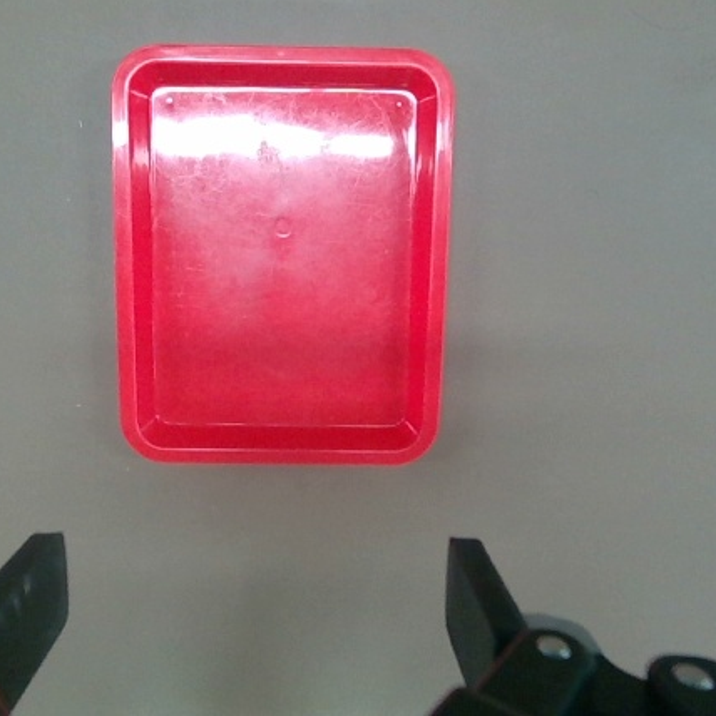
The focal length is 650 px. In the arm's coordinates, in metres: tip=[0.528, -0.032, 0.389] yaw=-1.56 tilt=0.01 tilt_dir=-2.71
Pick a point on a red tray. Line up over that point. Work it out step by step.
Red tray: at (281, 176)
Where the gripper would land: (288, 330)
Offset right in the image ≈ -0.005 m
Offset up in the image ≈ 0.129 m
Image right, in the arm's axes = (cos(yaw), sin(yaw)) = (cos(-1.56), sin(-1.56)) = (0.011, -1.000)
Image up, in the arm's axes = (-sin(yaw), cos(yaw)) = (1.000, 0.011)
Move = offset right * image right + offset up * image up = -0.005 * (0.011, -1.000) + 0.129 * (1.000, 0.011) = (0.129, 0.006) m
New position = tip + move = (0.528, -0.032) + (0.129, 0.006) = (0.657, -0.026) m
Distance to move = sqrt(0.129^2 + 0.006^2) = 0.129 m
Lined up before the move (within 0.02 m)? 0.129 >= 0.02, so no
